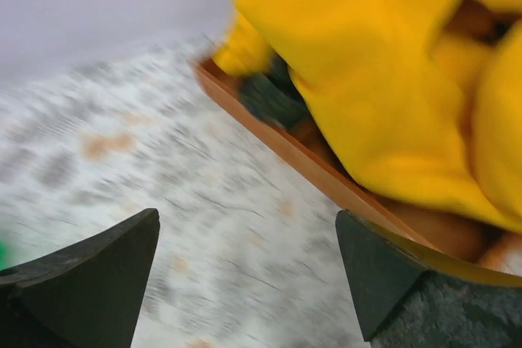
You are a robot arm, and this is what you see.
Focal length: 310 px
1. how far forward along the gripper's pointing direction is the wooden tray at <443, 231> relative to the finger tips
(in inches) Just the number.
2
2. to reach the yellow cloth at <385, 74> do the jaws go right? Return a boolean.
True
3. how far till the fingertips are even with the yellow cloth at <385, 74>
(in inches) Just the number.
3
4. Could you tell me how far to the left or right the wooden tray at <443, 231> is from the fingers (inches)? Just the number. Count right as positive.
6
